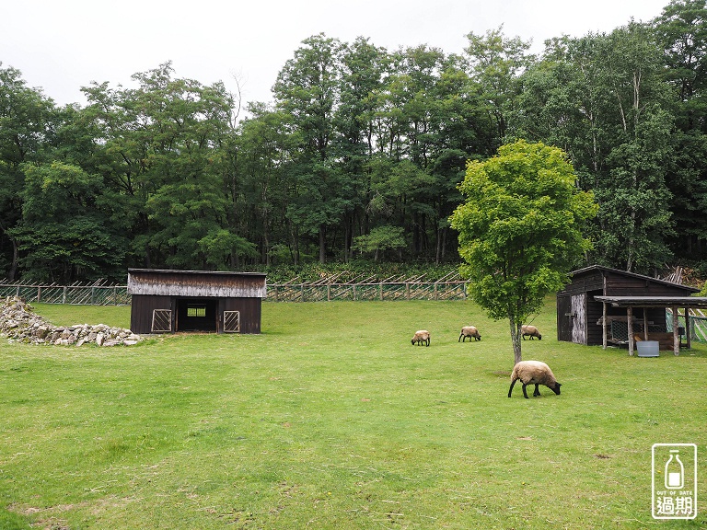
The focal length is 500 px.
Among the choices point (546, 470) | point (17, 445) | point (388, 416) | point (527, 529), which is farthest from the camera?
point (388, 416)

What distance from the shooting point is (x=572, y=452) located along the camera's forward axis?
34.6ft

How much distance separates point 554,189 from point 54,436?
19.6 metres

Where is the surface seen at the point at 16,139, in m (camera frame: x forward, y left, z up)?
(65.25, 44.09, 16.42)

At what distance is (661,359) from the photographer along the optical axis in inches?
935

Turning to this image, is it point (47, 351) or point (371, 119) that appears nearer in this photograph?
point (47, 351)

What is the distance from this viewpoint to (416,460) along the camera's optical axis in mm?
10289

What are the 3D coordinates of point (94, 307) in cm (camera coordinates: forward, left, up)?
(4838, 2511, -415)

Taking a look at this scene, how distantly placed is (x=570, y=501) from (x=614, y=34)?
171ft

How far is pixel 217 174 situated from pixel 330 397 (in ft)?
184

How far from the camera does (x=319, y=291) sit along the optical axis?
52531 mm

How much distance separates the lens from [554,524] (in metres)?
7.31

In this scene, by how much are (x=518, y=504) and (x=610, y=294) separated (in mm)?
23404

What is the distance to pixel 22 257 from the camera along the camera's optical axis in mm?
65750

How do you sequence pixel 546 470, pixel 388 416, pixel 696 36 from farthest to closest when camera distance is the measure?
pixel 696 36, pixel 388 416, pixel 546 470

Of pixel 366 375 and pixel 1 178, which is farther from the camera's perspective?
pixel 1 178

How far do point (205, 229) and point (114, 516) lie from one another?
5652cm

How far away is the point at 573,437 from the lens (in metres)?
11.6

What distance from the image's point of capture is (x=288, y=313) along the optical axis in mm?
45969

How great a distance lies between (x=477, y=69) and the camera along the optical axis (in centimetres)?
6600

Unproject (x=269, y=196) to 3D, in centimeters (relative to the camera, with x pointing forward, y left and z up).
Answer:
(6925, 1168, 951)

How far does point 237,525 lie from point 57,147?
73.7 meters
